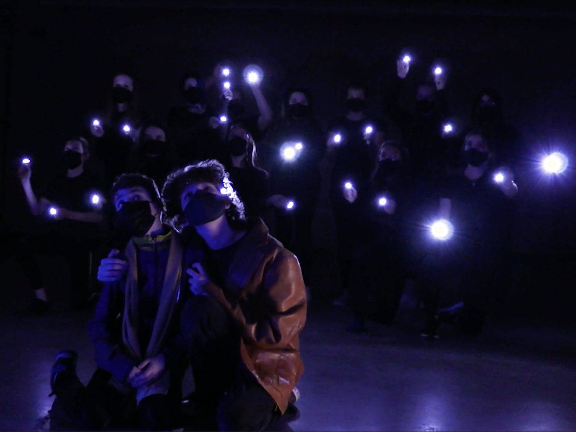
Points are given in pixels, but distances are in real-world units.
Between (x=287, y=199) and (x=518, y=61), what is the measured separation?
5.12 m

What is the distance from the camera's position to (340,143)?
6530mm

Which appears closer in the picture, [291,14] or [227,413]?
[227,413]

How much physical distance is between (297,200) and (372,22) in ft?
14.8

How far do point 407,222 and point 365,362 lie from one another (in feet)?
4.47

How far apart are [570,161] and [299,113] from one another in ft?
16.6

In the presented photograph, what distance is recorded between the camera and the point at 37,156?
10307mm

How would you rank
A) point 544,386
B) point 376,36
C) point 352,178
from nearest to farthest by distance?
point 544,386, point 352,178, point 376,36

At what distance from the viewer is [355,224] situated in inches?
238

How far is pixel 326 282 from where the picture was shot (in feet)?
25.7

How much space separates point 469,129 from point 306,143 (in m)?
1.46

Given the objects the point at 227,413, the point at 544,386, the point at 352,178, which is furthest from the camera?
the point at 352,178

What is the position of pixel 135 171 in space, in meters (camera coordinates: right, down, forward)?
(-1.29, -0.37, 6.04)

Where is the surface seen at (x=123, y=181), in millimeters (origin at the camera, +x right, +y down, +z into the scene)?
(-861, -178, 3728)

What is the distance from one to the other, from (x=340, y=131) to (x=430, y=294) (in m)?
1.89

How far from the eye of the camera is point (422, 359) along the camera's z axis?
15.9 feet

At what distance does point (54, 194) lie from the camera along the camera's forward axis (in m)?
6.10

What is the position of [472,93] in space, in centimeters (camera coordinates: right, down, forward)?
(254, -168, 984)

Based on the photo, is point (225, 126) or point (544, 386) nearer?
point (544, 386)

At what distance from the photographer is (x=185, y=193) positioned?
3456 millimetres

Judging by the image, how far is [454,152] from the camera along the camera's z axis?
6.51m

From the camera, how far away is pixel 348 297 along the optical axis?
6714 millimetres
